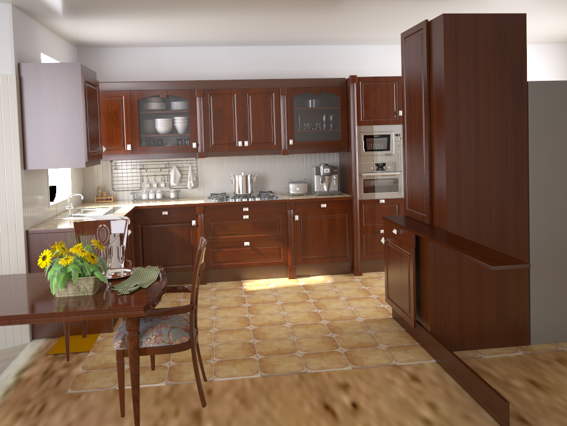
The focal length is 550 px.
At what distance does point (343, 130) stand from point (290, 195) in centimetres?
88

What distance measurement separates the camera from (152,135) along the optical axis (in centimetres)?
539

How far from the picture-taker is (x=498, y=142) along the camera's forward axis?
11.5 feet

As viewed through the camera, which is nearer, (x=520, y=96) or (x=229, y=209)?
(x=520, y=96)

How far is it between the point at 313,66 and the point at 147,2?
8.23 feet

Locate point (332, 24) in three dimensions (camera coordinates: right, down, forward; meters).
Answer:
(0.45, -1.71, 4.81)

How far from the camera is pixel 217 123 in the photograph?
17.9 feet

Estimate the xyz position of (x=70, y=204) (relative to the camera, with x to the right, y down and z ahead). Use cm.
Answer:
(-206, -8, 528)

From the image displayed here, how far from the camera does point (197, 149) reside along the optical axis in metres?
5.46

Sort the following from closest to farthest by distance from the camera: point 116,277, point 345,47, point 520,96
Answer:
point 116,277, point 520,96, point 345,47

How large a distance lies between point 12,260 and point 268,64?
3.28 metres

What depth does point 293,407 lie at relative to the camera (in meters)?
3.03

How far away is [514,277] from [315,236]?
230cm

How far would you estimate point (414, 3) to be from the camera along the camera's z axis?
4.11 metres

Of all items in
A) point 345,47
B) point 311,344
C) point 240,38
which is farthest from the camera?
point 345,47

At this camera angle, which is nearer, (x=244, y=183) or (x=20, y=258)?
(x=20, y=258)

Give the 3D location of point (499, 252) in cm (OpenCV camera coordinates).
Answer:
(113, 21, 288)

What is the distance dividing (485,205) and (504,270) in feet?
1.48

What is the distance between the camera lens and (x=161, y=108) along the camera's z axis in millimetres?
5369

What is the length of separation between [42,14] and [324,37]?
2.67 m

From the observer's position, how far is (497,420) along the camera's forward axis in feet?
9.17

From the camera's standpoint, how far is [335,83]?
5569 mm

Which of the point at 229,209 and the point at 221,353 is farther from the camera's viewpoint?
the point at 229,209
